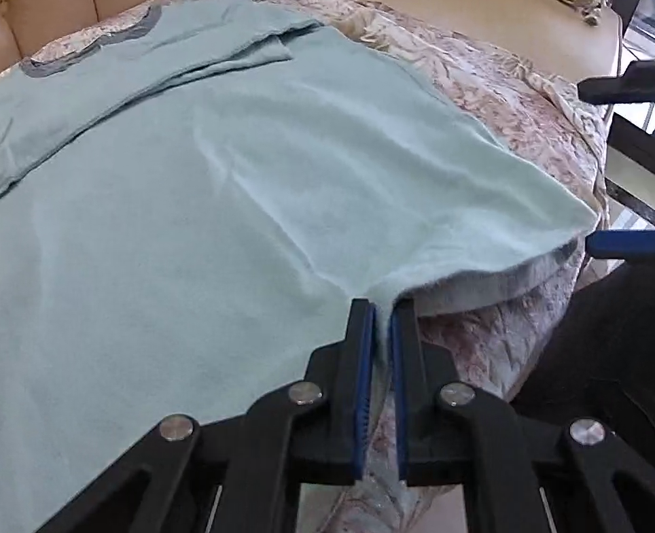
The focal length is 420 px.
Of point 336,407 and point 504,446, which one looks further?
point 336,407

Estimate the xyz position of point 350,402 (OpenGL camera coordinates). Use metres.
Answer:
(0.004, -0.030, -0.089)

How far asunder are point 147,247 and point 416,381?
0.161 meters

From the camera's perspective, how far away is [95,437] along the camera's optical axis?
149mm

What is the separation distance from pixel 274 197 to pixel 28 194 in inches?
6.74

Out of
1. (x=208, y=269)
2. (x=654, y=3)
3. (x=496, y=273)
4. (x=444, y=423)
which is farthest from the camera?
(x=654, y=3)

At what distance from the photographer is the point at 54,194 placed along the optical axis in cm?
22.2

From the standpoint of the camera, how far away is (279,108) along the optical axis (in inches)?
9.83

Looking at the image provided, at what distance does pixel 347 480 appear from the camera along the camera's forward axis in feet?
0.250

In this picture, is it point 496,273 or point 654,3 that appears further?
point 654,3

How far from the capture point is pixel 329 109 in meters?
0.246

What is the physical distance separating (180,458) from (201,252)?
0.452 feet

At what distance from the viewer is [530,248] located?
16.6 cm

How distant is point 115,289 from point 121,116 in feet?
0.456

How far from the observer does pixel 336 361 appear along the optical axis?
105mm

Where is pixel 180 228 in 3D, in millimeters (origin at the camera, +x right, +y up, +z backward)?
(-77, 18, -208)

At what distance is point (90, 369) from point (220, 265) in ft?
0.268

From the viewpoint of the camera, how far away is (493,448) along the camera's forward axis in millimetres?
66

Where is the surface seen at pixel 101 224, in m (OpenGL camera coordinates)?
(-0.128, 0.019, -0.211)

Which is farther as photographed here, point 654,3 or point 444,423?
point 654,3

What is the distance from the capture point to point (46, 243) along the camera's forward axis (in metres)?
0.201

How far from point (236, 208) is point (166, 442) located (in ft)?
0.489

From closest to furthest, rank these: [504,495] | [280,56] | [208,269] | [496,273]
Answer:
1. [504,495]
2. [496,273]
3. [208,269]
4. [280,56]
